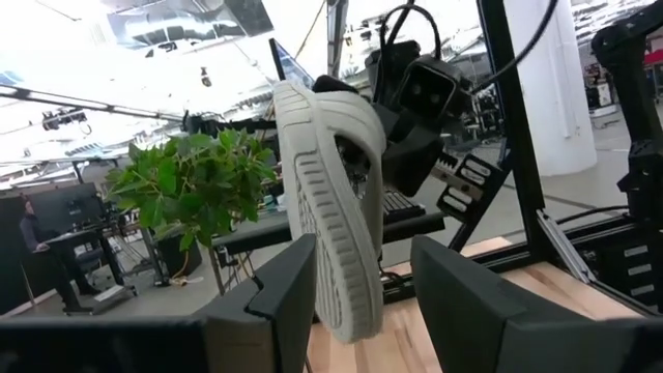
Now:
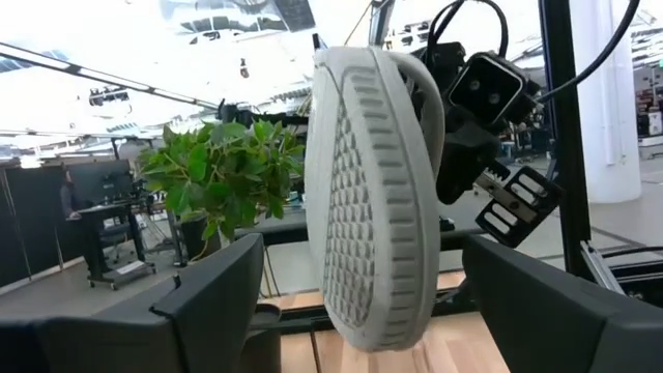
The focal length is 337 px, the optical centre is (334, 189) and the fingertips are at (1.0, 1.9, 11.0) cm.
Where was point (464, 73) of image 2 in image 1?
[406, 79]
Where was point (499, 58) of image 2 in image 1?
[434, 63]
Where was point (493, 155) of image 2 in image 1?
[440, 149]
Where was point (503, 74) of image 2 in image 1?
[438, 77]
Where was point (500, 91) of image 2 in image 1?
[439, 92]
